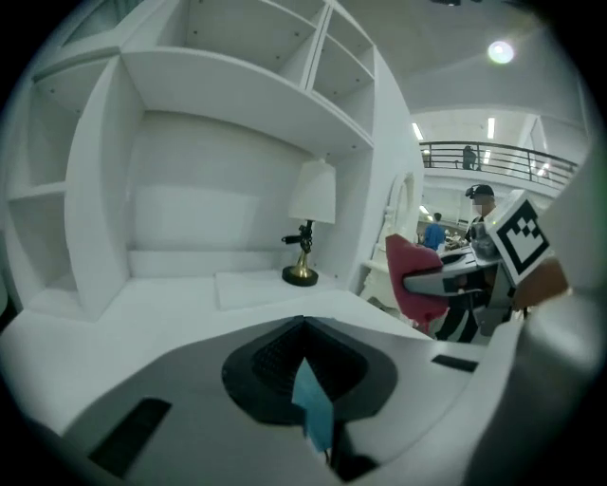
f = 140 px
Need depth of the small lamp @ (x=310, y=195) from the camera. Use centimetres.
It's roughly 39.2 cm from the lens.
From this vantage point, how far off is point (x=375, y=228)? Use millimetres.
Close to 921 mm.
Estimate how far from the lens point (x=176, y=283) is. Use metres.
The depth is 0.335 m.
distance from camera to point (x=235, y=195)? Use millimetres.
452 mm or so.
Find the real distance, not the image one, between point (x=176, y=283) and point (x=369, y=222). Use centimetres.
Looks like 99.3 cm.
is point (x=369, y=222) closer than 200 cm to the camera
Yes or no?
yes
